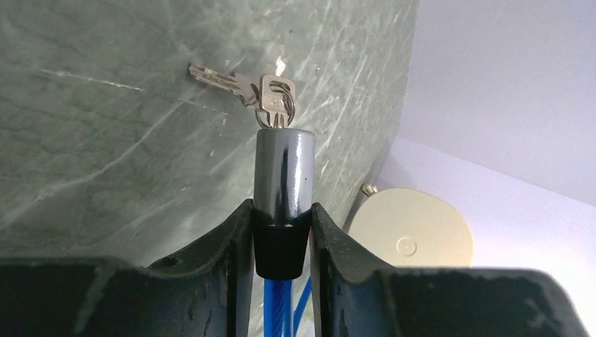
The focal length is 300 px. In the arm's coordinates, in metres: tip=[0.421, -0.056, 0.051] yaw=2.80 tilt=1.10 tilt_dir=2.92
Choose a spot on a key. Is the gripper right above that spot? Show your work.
Key: at (237, 83)
Spot straight below the gripper: (223, 179)
Gap right in the image ≈ 0.014 m
Gap up in the image ≈ 0.052 m
Image right, in the arm's axes = (cos(yaw), sin(yaw)) = (cos(2.80), sin(2.80)) = (-0.942, 0.335)
Image up, in the arm's axes = (-sin(yaw), cos(yaw)) = (-0.335, -0.942)
Move = gap right × image right + gap up × image up = 0.014 × (-0.942, 0.335) + 0.052 × (-0.335, -0.942) = (-0.031, -0.044) m
Goal = tip + move = (0.421, -0.056) + (-0.031, -0.044) = (0.390, -0.100) m
Length of the move = √((-0.031)² + (-0.044)²) = 0.054 m
Lined up (within 0.02 m)? 0.054 ≥ 0.02, so no
